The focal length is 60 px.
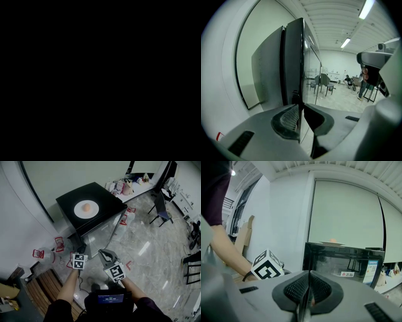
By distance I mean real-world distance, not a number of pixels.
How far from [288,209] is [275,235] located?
486 mm

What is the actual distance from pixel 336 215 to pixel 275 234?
1093 mm

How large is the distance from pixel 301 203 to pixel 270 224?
0.666 m

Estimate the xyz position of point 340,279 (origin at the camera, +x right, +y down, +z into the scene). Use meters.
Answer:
(0.053, 0.054, 0.059)

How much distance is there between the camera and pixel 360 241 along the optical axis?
2.314 feet

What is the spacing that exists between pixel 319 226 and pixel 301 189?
0.782 metres

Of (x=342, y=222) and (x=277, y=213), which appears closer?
(x=342, y=222)

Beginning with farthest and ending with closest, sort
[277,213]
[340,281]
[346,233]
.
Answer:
[277,213] → [346,233] → [340,281]

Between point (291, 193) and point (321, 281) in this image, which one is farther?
point (291, 193)

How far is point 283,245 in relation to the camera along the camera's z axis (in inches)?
35.35

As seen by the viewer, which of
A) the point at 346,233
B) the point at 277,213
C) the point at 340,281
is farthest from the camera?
the point at 277,213

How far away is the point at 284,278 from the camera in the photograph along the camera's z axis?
0.075 metres

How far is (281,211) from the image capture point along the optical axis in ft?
3.049

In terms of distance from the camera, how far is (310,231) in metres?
0.930

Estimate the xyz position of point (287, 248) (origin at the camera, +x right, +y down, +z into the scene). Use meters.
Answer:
(-0.213, 0.107, 0.873)

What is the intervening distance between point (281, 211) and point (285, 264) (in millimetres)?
905

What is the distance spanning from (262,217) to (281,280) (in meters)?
1.416

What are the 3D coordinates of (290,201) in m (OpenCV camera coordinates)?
(-0.205, -0.695, 0.885)

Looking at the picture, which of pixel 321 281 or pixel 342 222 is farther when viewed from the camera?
pixel 342 222

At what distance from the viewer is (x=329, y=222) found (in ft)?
2.810

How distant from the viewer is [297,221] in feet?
2.720

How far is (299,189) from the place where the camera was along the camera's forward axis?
2.783 ft

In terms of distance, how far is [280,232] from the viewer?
92.1 cm
